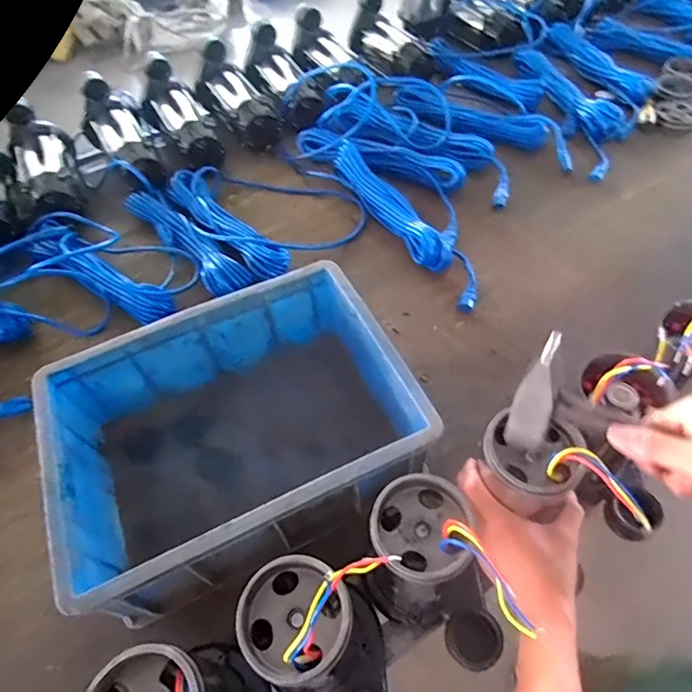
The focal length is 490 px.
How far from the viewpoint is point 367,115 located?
3.441ft

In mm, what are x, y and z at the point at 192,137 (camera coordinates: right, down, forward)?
(-317, -430, 1017)

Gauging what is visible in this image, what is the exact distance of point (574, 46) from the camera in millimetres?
1221

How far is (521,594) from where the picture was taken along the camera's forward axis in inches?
17.24

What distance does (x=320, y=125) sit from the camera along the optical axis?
3.426 feet

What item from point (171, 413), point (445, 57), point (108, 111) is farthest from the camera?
point (445, 57)

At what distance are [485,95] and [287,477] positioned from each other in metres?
0.992

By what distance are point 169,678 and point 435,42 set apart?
4.628 ft

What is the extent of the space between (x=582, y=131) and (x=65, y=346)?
1093mm

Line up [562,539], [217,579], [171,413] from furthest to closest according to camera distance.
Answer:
[171,413]
[217,579]
[562,539]

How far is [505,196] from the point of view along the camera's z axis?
93.8 centimetres

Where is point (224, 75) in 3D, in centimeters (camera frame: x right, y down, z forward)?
(-28.0, -62.4, 113.8)

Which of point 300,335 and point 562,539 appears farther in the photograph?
point 300,335

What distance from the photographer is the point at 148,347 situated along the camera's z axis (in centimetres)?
64.4

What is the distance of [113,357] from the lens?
2.069ft

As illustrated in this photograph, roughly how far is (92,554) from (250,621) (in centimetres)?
23.2

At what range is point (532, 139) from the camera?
3.435 ft

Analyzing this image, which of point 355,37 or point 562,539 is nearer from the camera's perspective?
point 562,539

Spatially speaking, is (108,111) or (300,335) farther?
(108,111)

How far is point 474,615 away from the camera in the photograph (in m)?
0.516

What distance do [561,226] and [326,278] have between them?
50.9cm

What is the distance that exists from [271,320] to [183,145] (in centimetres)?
55.2

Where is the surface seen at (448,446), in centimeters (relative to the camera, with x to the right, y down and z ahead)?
(13.6, 13.3, 65.3)
